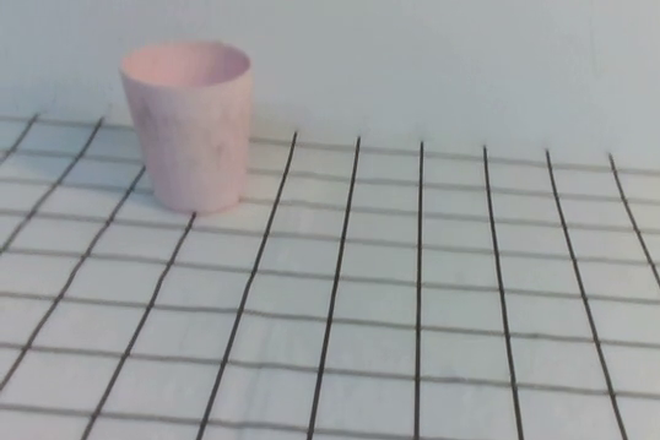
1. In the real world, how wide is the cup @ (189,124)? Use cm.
about 6.4 cm
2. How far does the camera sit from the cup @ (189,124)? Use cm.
about 41.9 cm
